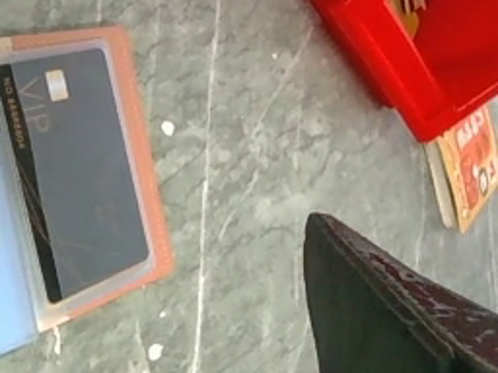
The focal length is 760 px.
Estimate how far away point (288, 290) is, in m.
0.39
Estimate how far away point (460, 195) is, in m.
0.54
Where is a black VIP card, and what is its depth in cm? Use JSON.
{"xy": [63, 113], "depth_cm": 27.9}
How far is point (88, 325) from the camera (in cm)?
28.9
